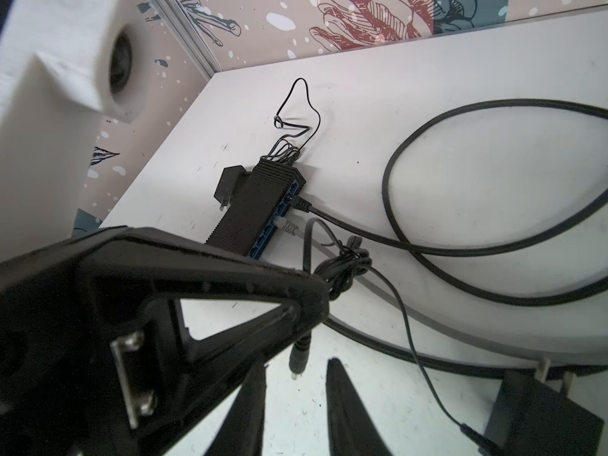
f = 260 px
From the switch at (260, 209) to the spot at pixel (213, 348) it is 8.3 inches.
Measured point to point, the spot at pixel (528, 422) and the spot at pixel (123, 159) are 29.5 inches apart.
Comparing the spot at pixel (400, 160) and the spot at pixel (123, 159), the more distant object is the spot at pixel (123, 159).
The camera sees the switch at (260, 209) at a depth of 12.0 inches.
